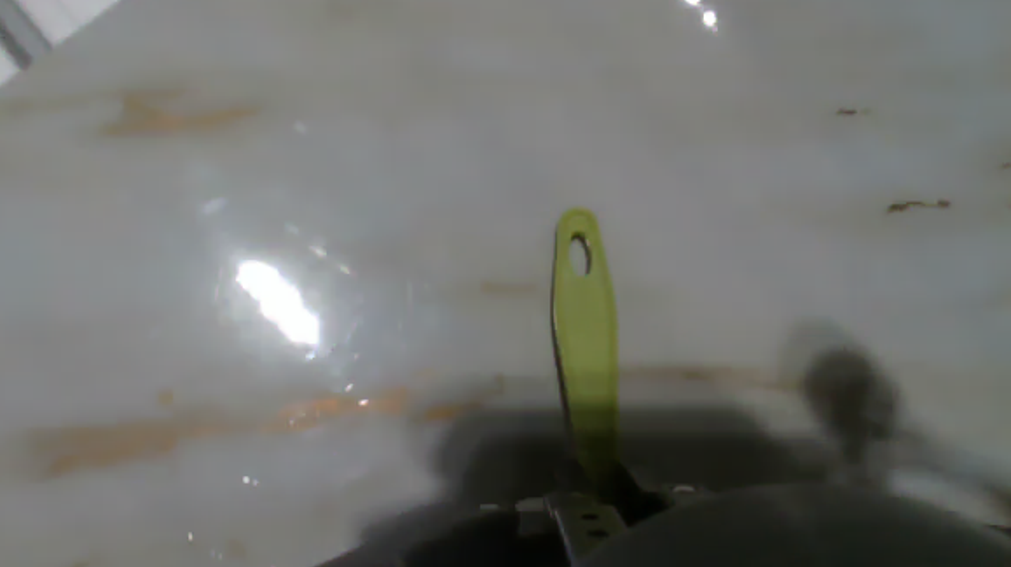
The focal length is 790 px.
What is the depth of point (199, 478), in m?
0.22
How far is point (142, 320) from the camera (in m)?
0.22
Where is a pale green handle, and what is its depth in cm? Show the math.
Position in the image: (585, 344)
Edges: (556, 345), (617, 342)
Size in the image = √((617 - 556)² + (345 - 342)²) = 61 px
Real size ≈ 1.7 cm
Distance from the camera = focal length × real size / size in the image = 790 × 1.7 / 61 = 22.0 cm
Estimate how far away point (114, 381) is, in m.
0.22
